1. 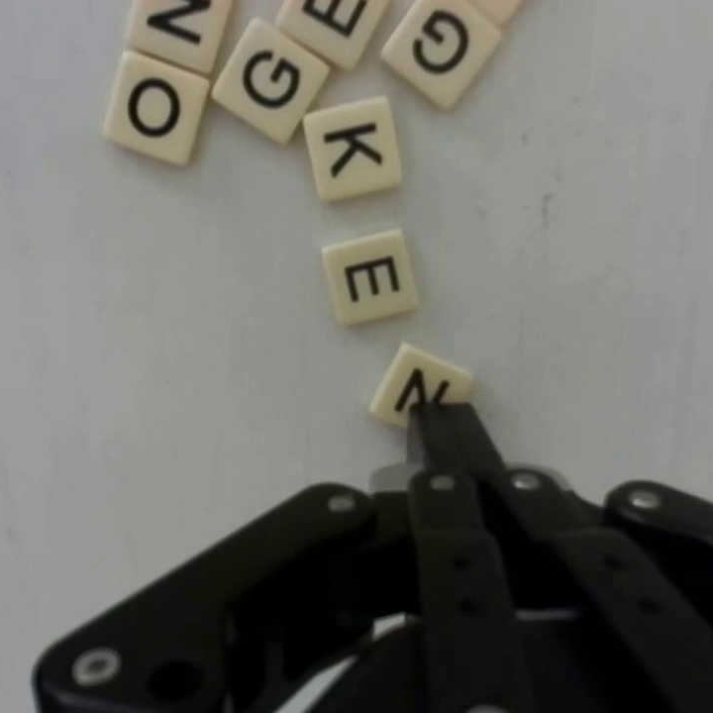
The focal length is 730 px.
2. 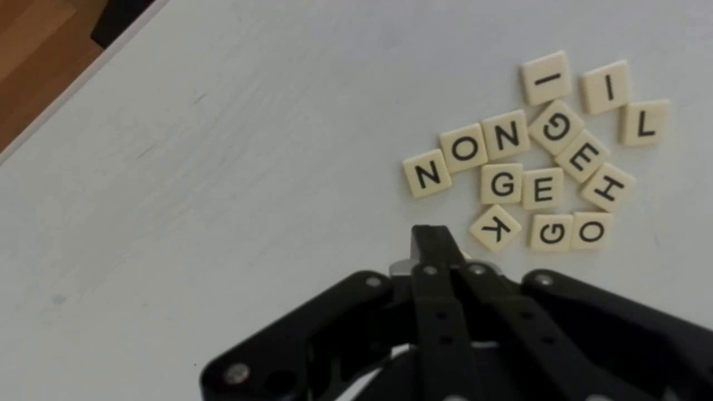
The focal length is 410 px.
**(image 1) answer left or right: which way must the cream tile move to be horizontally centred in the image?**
right

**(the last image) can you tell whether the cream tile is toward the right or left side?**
right

